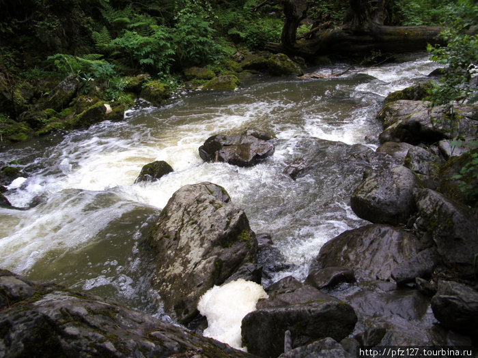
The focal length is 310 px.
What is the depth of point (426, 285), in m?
3.109
